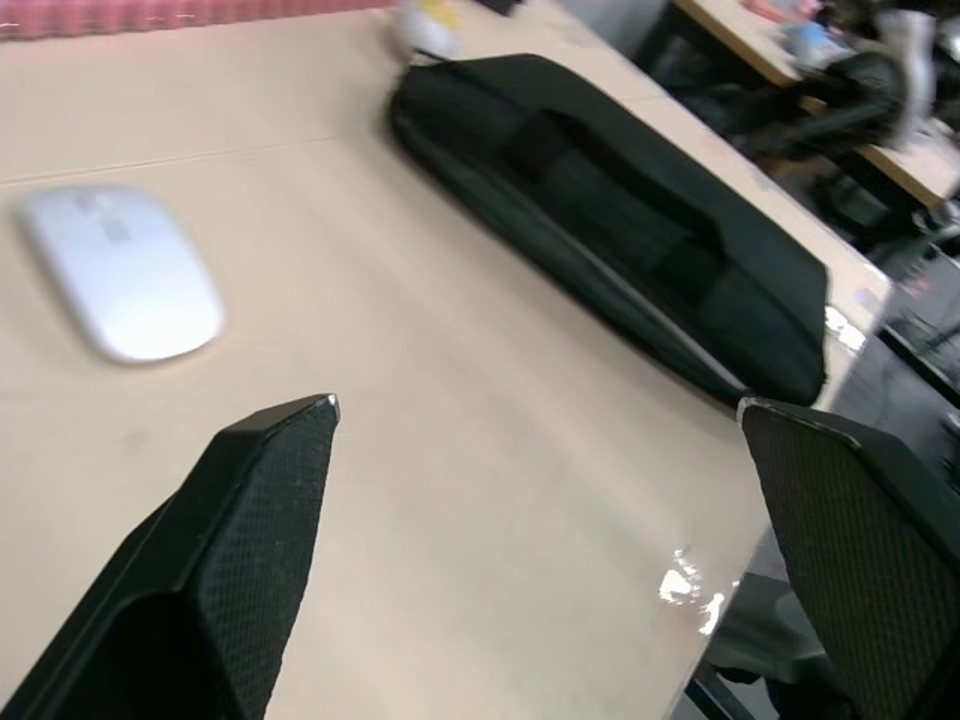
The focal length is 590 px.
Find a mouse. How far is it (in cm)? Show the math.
Position in the image: (122, 270)
Edges: (63, 302), (183, 229)
Apparent span = √((183 - 63)² + (302 - 229)²) = 140 px
Physical span ≈ 6.8 cm
Distance from the camera = focal length × physical span / apparent span = 590 × 6.8 / 140 = 28.7 cm
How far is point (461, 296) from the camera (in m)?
0.36
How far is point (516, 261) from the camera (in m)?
0.41
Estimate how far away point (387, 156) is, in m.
0.44
